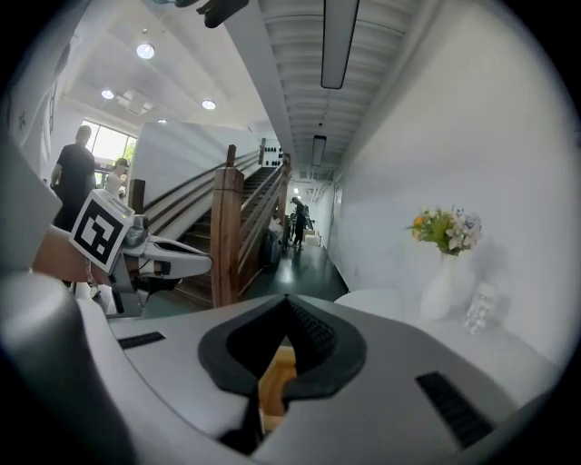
> In this picture, how far from the camera is point (330, 167), in centimetres? Format: JSON
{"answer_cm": 334}
> Would point (237, 236) be more than 49 cm from the camera in this shot? Format: JSON
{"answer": true}
> Please tell me the depth of point (272, 190) as seen from the camera. I need it in centimetres. Format: JSON
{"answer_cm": 218}
> Point (283, 210) — depth, in centimetres? Format: JSON
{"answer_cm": 296}
> Please determine how far apart point (237, 236) and point (272, 190) are. I need it in centimetres. Format: JSON
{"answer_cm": 136}
